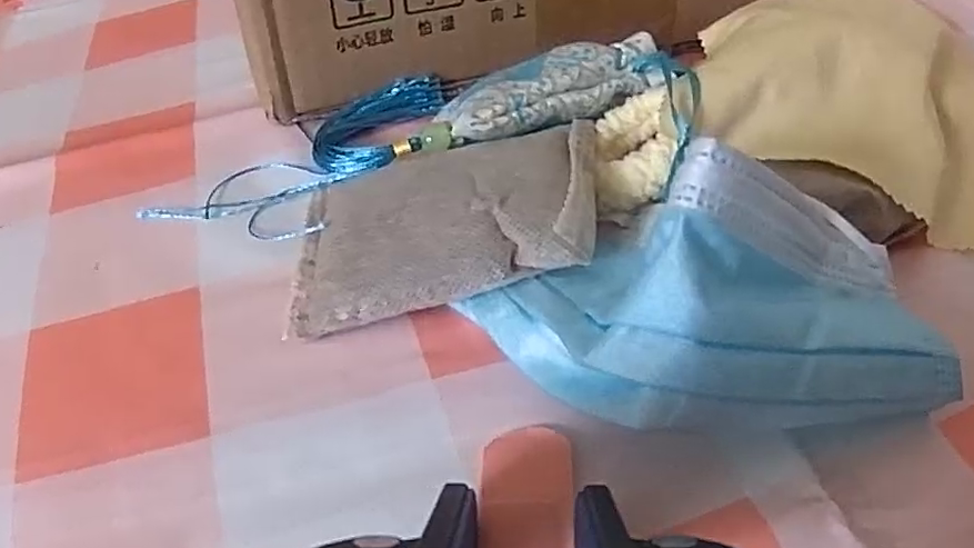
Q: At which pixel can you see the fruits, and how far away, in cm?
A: no fruits in this image
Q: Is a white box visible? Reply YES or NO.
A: NO
Q: Locate a blue face mask with one point.
A: <716, 308>
Q: Where in the image do you see the patterned pouch, and how far from the camera (in cm)?
A: <550, 97>, 24 cm
Q: Locate the grey pouch and estimate the distance from the camera (cm).
A: <444, 241>, 21 cm
Q: Point to a pink adhesive bandage.
A: <524, 541>
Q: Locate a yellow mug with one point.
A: not visible
